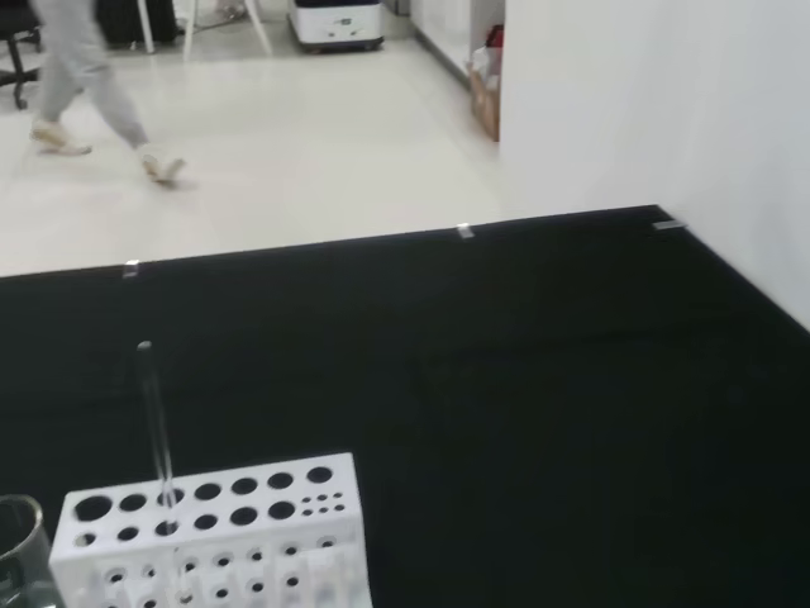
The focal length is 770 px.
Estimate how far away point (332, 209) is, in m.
2.72
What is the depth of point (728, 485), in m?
0.74
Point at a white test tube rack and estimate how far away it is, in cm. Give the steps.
Pixel: (209, 532)
Edges: (50, 557), (362, 529)
Apparent size = √((362 − 50)² + (557 − 529)²) = 313 px
Actual size ≈ 22.5 cm
Distance from the camera = focal length × actual size / apparent size = 770 × 22.5 / 313 = 55.4 cm
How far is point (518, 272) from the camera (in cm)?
110.1
